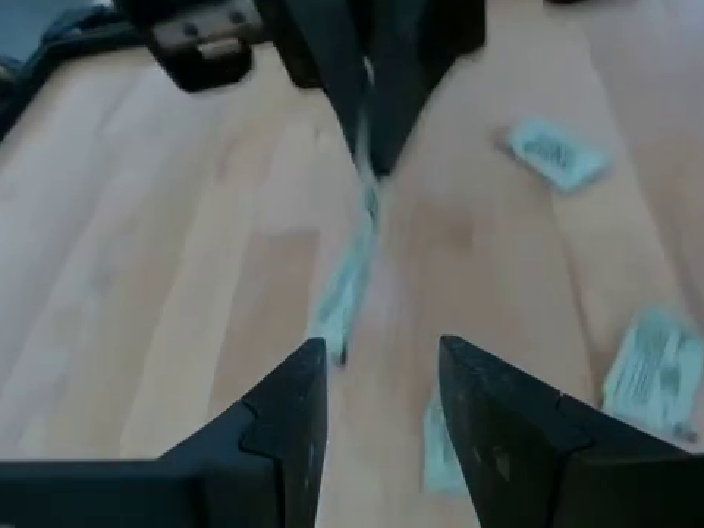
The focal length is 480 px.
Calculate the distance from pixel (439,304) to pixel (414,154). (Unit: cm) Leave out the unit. 12.2
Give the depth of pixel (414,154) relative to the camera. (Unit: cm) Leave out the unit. 32.9
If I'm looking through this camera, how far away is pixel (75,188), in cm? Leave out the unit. 38.6
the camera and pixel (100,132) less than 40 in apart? yes
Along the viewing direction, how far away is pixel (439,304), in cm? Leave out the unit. 25.5
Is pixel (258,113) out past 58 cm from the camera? no
